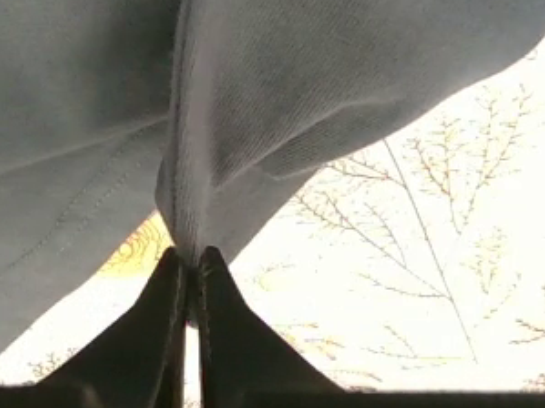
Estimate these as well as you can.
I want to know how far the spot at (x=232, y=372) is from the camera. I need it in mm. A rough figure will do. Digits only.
83
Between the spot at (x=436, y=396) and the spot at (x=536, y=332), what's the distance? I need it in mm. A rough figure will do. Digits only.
256
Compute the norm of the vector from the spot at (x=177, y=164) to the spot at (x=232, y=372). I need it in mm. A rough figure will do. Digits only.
60
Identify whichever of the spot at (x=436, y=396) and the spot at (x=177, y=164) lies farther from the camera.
spot at (x=177, y=164)
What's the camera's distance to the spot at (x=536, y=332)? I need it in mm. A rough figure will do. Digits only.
273
